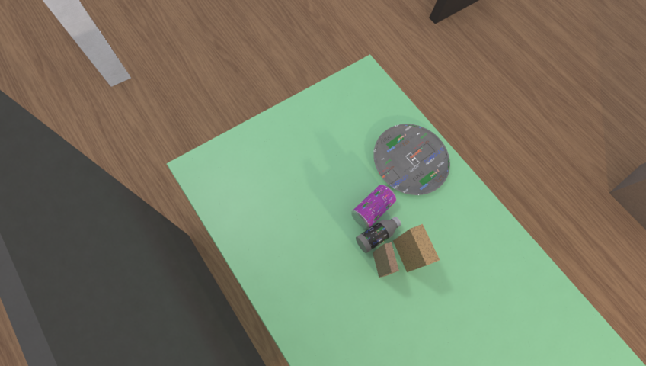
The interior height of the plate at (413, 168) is 13 millimeters.
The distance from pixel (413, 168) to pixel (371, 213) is 231 millimeters.
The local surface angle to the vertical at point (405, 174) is 90°.
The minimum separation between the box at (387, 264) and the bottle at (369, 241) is 7 millimeters.
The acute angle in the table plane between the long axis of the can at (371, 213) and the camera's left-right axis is 44°.
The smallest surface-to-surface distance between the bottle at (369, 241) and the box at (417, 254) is 11 millimeters.
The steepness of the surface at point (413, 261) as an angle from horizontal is 90°.
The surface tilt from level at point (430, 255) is 0°.
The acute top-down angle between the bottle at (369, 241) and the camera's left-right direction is 33°.
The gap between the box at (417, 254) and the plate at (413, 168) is 123 millimeters.
